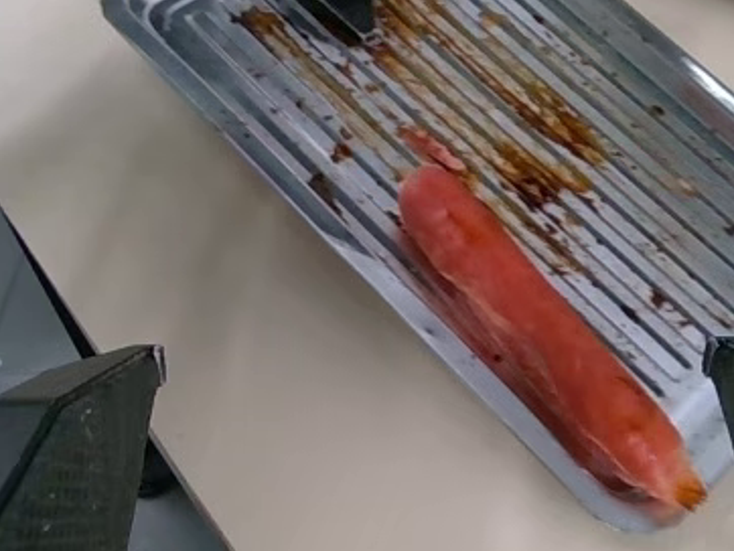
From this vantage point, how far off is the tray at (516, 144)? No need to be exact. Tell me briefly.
Approximately 26 cm.
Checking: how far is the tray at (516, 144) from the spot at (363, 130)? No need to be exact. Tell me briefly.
About 5 cm, straight-line.
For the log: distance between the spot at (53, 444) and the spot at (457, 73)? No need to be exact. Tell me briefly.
My estimate is 22 cm.
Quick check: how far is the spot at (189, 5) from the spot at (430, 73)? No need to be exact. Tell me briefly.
About 8 cm apart.
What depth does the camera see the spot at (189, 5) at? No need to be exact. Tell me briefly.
The spot at (189, 5) sits about 27 cm away.
